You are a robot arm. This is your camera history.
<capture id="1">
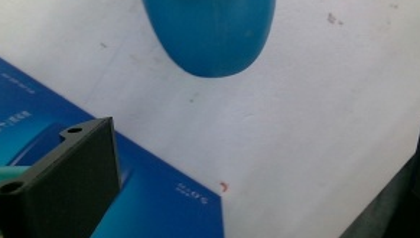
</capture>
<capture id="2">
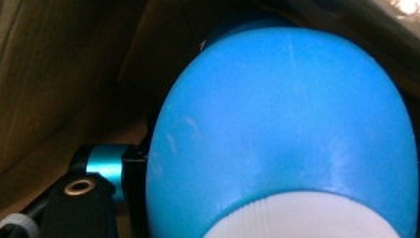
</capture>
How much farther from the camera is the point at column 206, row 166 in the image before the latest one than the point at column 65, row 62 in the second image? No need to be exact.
8 inches
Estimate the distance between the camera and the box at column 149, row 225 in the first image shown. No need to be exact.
Roughly 8 inches
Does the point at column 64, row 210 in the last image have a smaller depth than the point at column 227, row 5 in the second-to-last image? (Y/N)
Y
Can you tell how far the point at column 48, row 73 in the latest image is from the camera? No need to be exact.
Roughly 4 inches
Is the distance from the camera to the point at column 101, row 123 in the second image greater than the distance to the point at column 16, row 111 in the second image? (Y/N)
Y
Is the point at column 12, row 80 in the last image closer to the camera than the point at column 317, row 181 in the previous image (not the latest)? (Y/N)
Y
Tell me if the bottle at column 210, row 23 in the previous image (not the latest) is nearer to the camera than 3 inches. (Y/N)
N
